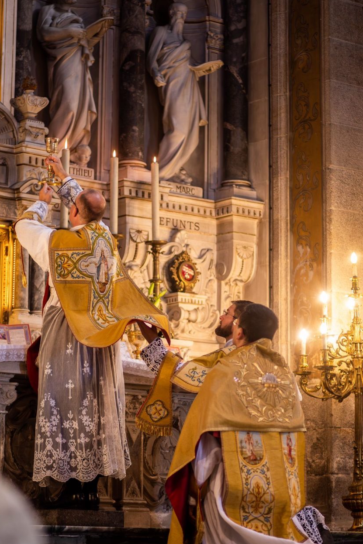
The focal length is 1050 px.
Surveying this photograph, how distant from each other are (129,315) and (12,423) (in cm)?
100

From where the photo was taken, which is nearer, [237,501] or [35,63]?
[237,501]

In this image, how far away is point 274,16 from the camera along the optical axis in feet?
33.5

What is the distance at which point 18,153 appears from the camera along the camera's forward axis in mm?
8279

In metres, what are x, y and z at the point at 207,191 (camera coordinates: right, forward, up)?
(0.25, 10.07, 0.77)

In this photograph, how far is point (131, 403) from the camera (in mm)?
6441

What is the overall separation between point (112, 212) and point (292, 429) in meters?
2.83

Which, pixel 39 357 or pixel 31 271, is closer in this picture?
pixel 39 357

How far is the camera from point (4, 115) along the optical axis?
27.2 ft

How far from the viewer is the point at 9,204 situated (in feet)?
27.0

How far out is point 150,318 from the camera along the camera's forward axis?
551cm

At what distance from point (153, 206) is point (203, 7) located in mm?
3726

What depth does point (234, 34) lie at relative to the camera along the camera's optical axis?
10280mm

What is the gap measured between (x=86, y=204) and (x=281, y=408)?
1.58m

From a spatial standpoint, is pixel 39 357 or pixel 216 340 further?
pixel 216 340

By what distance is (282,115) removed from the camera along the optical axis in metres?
10.0

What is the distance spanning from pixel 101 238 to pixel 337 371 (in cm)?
380

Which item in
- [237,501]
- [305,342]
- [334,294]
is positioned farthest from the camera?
[334,294]

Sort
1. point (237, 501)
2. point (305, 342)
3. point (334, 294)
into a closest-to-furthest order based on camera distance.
1. point (237, 501)
2. point (305, 342)
3. point (334, 294)

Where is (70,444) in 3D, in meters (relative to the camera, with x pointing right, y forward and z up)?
(-0.57, 5.38, -0.89)

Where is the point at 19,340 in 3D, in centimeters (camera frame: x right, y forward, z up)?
(-99, 639, -42)

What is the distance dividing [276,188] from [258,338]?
4.87 meters

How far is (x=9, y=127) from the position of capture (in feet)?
27.3
